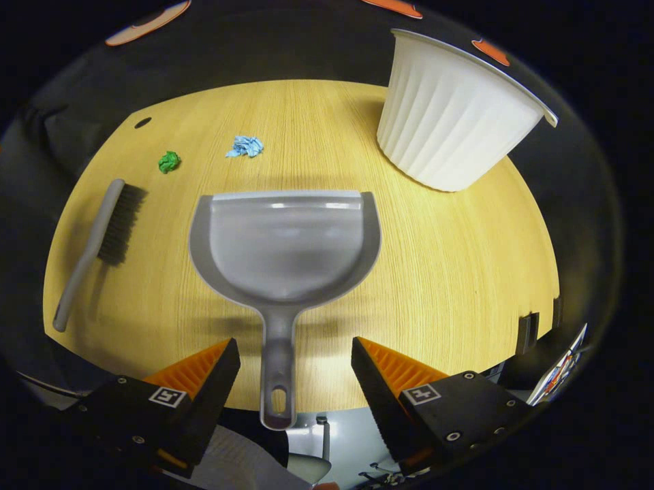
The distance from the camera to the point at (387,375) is 95 millimetres.
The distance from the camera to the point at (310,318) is 194 millimetres.
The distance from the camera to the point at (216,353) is 106 millimetres.
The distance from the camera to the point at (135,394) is 43 millimetres.
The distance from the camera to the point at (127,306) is 168 millimetres.
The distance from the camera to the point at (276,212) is 212 millimetres.
